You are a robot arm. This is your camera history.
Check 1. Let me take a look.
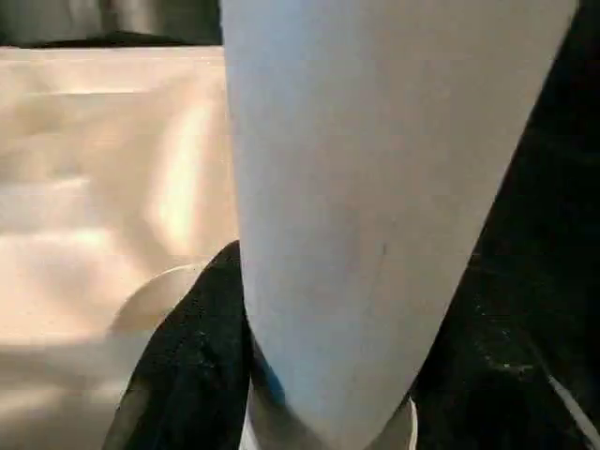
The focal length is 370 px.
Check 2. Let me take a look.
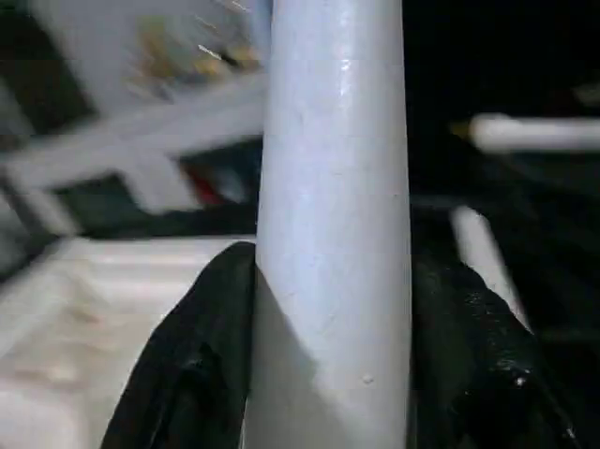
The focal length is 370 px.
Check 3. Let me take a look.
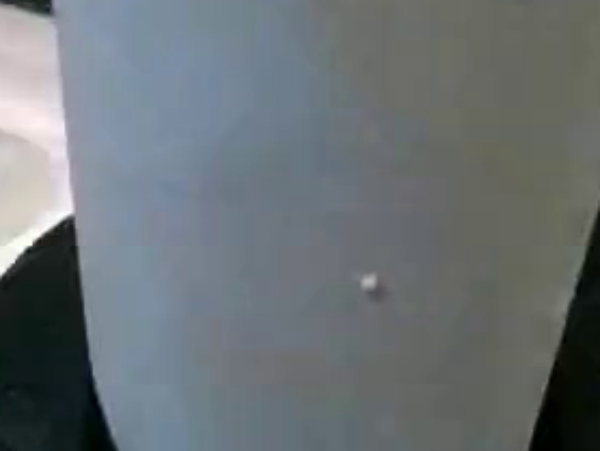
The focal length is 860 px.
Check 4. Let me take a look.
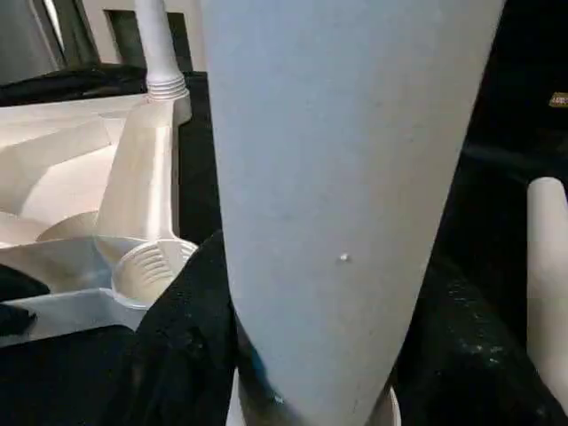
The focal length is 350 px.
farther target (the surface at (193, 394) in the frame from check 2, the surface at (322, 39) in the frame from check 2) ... the surface at (322, 39) in the frame from check 2
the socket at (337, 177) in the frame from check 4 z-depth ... 5.0 cm
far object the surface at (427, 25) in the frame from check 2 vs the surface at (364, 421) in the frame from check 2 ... the surface at (427, 25) in the frame from check 2
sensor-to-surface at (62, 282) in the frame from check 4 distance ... 24.4 cm
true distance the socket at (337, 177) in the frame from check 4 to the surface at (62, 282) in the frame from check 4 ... 25.8 cm
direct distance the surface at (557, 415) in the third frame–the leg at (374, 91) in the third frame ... 3.7 cm
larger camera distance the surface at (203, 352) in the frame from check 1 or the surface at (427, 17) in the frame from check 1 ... the surface at (203, 352) in the frame from check 1
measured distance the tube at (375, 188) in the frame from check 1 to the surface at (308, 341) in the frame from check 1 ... 3.2 cm
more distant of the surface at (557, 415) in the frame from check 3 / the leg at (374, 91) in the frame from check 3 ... the surface at (557, 415) in the frame from check 3
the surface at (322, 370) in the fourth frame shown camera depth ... 6.7 cm
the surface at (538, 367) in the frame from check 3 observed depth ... 6.9 cm
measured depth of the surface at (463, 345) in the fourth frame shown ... 6.0 cm
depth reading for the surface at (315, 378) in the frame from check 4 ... 6.9 cm
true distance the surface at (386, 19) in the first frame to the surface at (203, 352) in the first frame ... 5.5 cm
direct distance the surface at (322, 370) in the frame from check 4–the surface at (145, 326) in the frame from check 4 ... 3.4 cm
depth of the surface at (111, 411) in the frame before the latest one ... 7.0 cm
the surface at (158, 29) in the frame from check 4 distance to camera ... 39.9 cm
